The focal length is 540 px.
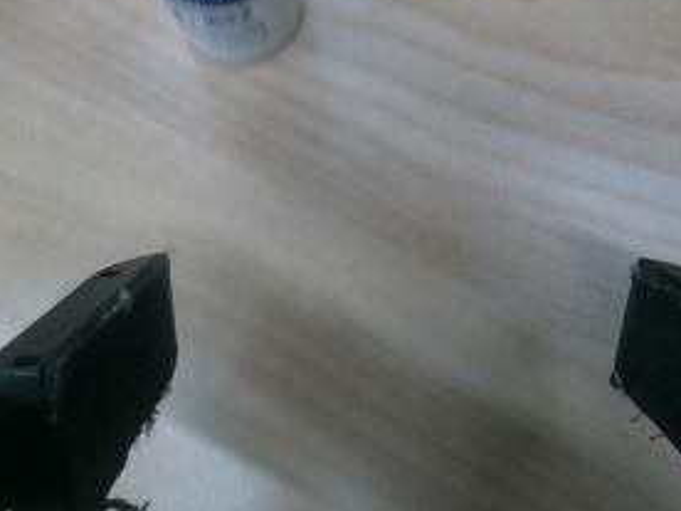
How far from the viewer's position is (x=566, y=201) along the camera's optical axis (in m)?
0.124

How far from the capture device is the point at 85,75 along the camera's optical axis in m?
0.134

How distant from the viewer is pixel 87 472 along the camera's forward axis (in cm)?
6.8

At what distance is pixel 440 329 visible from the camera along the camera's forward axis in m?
0.119

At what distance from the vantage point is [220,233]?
125mm

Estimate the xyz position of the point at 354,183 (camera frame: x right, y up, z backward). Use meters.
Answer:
(0.003, 0.017, -0.126)

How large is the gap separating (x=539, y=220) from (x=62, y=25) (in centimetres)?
12.8

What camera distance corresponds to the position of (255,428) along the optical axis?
0.117m

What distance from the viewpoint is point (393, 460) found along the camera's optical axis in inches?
4.52

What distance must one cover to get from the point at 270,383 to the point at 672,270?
8.1 centimetres

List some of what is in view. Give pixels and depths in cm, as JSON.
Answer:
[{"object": "small white bottle", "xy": [233, 6], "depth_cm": 11.4}, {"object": "pale wooden bench", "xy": [460, 149], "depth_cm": 12.7}]

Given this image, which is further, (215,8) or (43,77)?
(43,77)

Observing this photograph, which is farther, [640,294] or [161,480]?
[161,480]

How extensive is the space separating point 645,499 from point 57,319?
11.8 centimetres

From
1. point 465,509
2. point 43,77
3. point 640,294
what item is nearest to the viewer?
point 640,294

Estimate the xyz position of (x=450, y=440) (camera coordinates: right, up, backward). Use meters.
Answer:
(0.024, -0.040, -0.115)

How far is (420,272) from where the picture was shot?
0.400 feet

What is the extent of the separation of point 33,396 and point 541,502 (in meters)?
0.100
